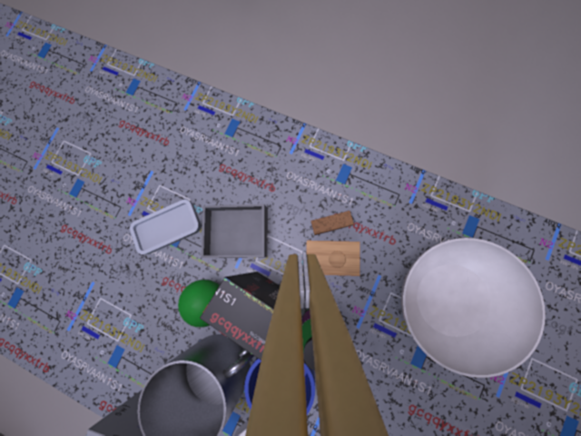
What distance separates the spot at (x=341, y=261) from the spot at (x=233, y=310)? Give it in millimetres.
203 mm
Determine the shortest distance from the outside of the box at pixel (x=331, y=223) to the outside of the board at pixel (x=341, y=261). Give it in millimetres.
8 mm
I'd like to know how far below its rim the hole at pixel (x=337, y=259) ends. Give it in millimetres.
6 mm
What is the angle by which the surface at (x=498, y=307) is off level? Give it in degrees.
38°
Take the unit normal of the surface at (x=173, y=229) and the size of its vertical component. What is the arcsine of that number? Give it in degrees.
90°
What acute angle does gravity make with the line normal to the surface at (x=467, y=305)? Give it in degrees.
0°
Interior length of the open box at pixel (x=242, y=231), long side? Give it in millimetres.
88 mm
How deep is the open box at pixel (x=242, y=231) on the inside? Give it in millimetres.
27 mm
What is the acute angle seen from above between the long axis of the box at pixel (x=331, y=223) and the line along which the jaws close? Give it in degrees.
13°
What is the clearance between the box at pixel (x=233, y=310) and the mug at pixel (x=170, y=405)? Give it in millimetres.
25 mm
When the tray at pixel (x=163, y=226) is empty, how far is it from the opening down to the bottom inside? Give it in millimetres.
8 mm
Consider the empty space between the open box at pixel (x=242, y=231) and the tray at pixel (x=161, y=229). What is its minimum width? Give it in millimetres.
14 mm
